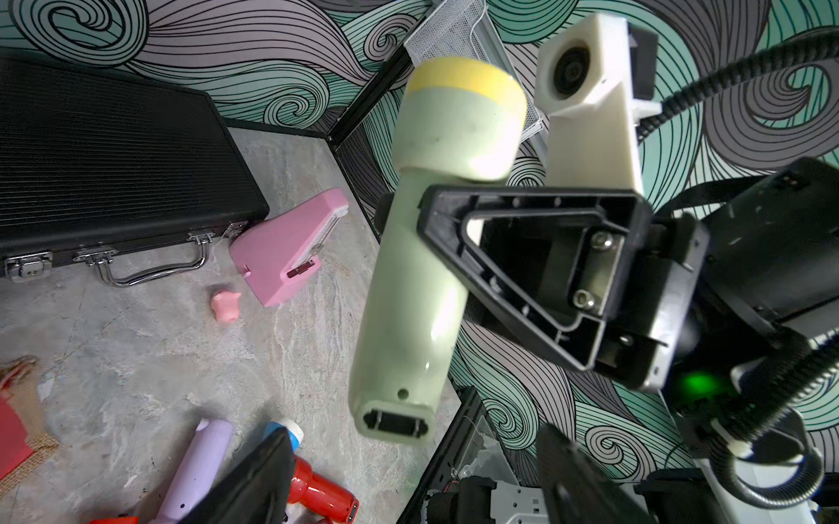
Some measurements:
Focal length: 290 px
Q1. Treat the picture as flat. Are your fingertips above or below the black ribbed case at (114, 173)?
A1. Below.

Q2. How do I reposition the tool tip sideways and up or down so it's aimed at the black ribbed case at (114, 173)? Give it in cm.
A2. 33.8 cm to the left, 2.8 cm up.

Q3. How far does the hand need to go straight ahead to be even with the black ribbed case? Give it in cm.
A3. 27.9 cm.

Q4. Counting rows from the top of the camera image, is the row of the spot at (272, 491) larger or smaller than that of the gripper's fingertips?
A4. Larger.

